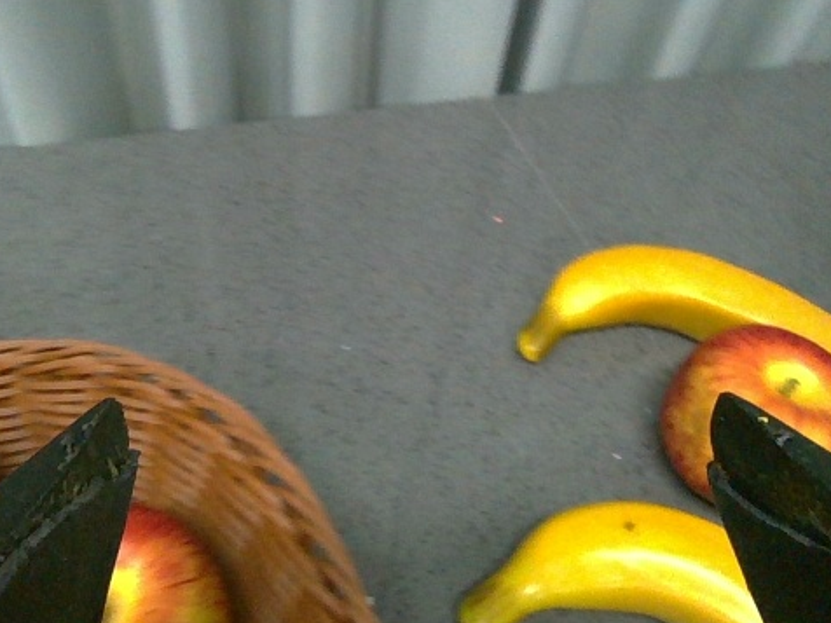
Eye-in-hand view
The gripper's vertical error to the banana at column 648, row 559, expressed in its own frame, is 14.6 cm down.
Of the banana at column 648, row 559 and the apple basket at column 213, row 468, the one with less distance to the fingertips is the apple basket.
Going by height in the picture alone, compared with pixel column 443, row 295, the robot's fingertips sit lower.
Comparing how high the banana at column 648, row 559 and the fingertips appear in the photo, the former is lower.
